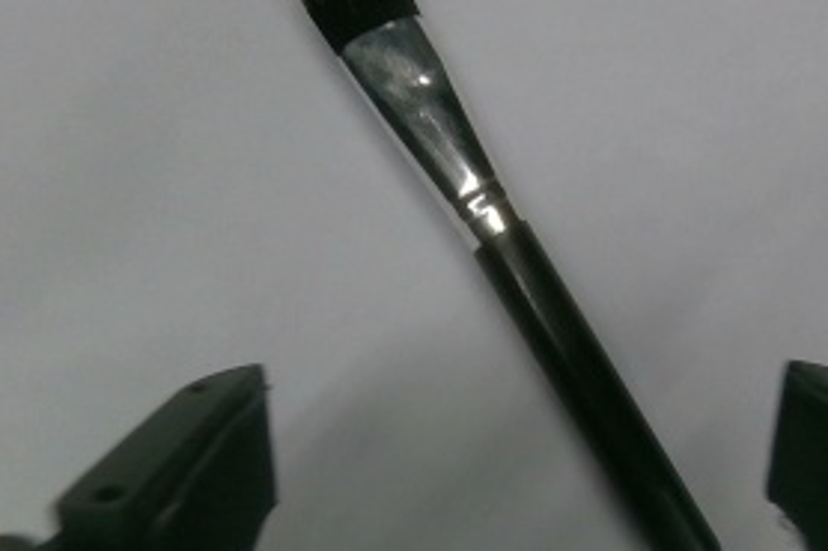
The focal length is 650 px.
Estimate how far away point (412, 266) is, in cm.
12.8
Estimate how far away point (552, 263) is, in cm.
12.3
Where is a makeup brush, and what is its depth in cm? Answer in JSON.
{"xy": [373, 31], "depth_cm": 12.3}
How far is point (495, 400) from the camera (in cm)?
12.8
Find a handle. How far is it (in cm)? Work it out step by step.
Position in the image: (653, 495)
Endpoints: (576, 423), (628, 393)
Size in the image = √((628 − 576)² + (423 − 393)²) = 60 px
Real size ≈ 1.1 cm
Distance = focal length × real size ÷ size in the image = 650 × 1.1 ÷ 60 = 11.9 cm
